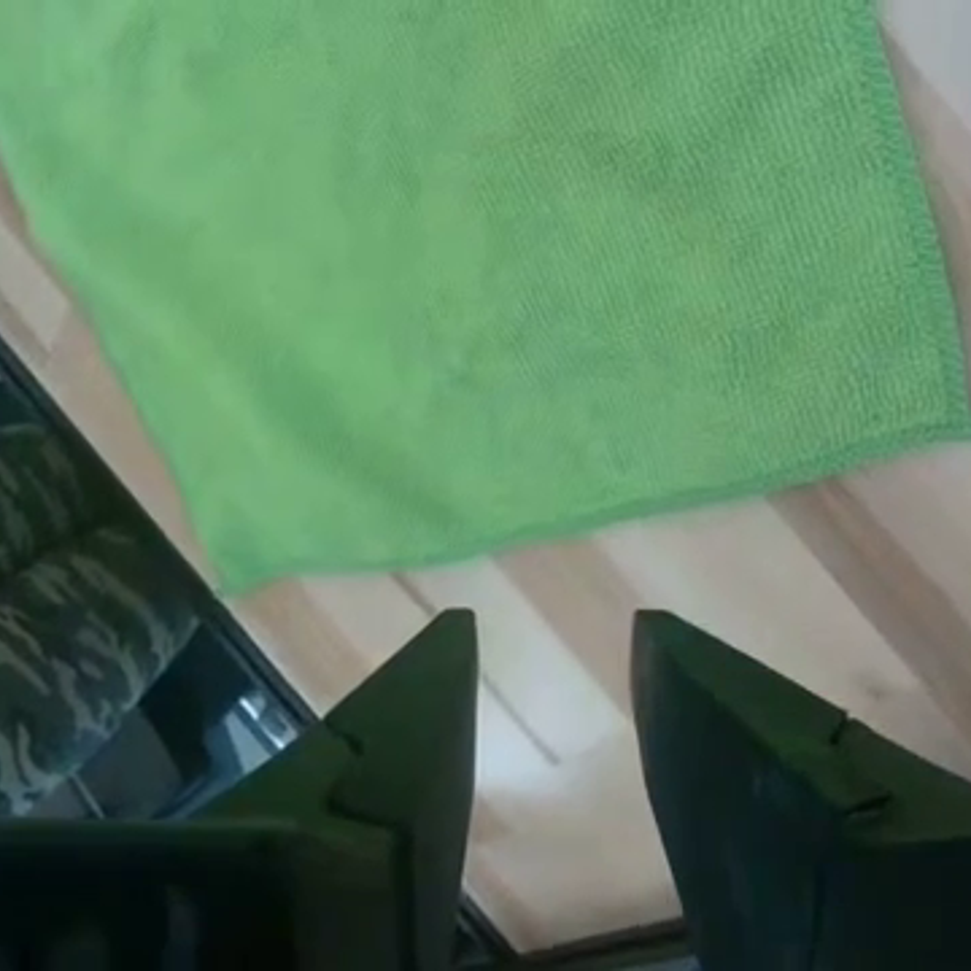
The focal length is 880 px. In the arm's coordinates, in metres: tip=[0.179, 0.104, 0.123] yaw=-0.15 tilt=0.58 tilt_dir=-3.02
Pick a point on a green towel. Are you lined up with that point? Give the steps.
Green towel: at (494, 252)
Where the gripper would land: (817, 340)
Gap right in the image ≈ -0.088 m
Gap up in the image ≈ 0.010 m
Image right, in the arm's axes = (cos(yaw), sin(yaw)) = (cos(-0.15), sin(-0.15)) = (0.989, -0.149)
Image up, in the arm's axes = (-sin(yaw), cos(yaw)) = (0.149, 0.989)
Move = gap right × image right + gap up × image up = -0.088 × (0.989, -0.149) + 0.010 × (0.149, 0.989) = (-0.086, 0.023) m
New position = tip + move = (0.179, 0.104) + (-0.086, 0.023) = (0.093, 0.127) m
Length of the move = √((-0.086)² + 0.023²) = 0.089 m
Lined up (within 0.02 m)? 0.089 ≥ 0.02, so no
